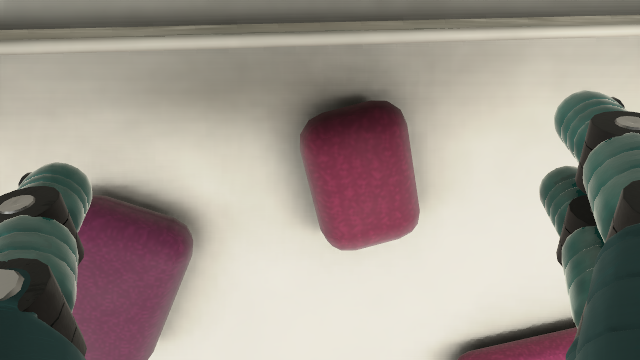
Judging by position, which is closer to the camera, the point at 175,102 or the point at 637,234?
the point at 637,234

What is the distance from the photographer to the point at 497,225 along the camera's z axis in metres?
0.25

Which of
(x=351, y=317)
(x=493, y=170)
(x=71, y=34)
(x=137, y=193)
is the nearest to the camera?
(x=71, y=34)

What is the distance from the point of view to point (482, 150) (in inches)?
9.00

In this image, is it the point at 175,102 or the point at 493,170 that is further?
the point at 493,170

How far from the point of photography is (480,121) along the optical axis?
222 mm

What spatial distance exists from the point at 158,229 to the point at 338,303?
0.11 meters

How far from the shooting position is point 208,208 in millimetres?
221

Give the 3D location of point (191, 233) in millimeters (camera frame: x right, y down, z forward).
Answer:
(-65, 27, 225)

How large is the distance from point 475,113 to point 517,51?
34mm

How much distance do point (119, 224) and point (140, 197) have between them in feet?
0.08

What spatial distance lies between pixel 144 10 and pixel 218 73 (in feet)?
0.13

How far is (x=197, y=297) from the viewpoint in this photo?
241mm

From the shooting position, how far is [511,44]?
0.21 meters

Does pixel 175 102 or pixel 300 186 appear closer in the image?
pixel 175 102

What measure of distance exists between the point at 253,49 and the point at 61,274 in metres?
0.13

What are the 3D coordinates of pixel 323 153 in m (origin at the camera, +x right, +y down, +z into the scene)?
(0.001, -0.011, 0.187)

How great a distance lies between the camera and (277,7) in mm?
193

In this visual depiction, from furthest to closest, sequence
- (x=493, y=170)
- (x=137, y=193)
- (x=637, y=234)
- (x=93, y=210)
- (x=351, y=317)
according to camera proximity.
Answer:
1. (x=351, y=317)
2. (x=493, y=170)
3. (x=137, y=193)
4. (x=93, y=210)
5. (x=637, y=234)

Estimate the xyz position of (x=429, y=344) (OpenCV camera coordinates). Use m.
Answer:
(0.068, 0.103, 0.276)

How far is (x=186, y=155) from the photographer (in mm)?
209

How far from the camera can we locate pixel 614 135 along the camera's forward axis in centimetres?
9.3

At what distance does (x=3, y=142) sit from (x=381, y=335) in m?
0.22
